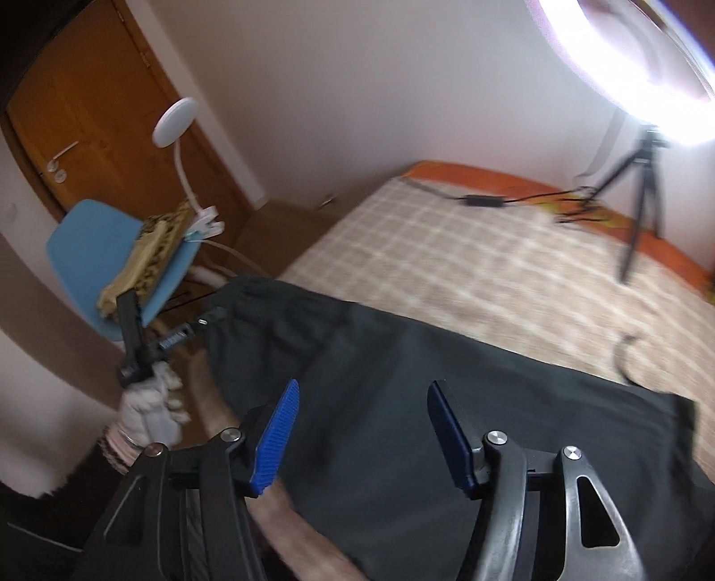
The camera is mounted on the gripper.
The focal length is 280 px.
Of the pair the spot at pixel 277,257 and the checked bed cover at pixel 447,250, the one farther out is the spot at pixel 277,257.
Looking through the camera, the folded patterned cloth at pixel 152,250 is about 55.1 cm away.
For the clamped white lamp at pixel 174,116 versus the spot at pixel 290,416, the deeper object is the clamped white lamp at pixel 174,116.
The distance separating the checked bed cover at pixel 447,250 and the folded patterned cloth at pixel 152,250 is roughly 67.8 cm.
